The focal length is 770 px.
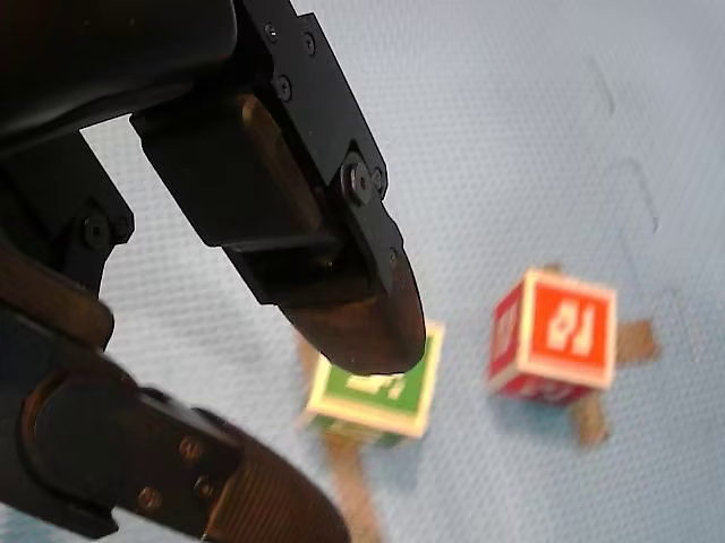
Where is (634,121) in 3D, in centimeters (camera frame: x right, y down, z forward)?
(14.0, -8.1, 30.5)

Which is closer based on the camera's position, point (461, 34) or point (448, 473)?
point (448, 473)

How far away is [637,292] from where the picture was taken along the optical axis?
11.01 inches

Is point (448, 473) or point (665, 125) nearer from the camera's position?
point (448, 473)

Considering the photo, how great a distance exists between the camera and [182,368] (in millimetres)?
248

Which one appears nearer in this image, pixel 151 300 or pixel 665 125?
pixel 151 300

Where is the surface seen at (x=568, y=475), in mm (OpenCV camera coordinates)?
(89, 61, 256)

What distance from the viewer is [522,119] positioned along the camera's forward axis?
29.5cm

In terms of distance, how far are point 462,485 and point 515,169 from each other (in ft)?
0.40

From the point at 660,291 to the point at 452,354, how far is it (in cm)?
9.7

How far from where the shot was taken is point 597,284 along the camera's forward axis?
10.95 inches

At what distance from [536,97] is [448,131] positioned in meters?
0.05

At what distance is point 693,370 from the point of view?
0.899 feet

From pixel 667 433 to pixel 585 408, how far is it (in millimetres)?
41

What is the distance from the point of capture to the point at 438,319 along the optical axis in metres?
0.26

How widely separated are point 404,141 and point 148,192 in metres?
0.10

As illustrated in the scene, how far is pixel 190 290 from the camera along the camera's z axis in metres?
0.26

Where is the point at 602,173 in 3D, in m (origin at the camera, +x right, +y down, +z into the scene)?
(0.116, -0.054, 0.293)

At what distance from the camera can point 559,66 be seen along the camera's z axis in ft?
1.01

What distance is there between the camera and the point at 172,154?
117 millimetres

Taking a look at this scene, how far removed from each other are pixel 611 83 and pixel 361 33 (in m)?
0.12
